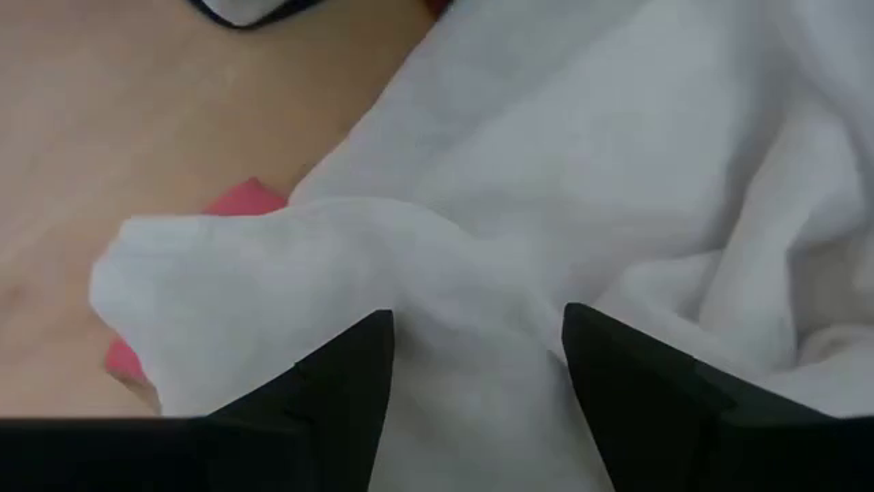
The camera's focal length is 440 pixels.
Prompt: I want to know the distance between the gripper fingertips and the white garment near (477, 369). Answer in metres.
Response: 0.019 metres.

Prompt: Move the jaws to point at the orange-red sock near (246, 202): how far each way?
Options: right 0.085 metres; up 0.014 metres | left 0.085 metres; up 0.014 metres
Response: left 0.085 metres; up 0.014 metres

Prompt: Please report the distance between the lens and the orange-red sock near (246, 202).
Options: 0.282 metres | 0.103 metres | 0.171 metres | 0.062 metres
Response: 0.171 metres

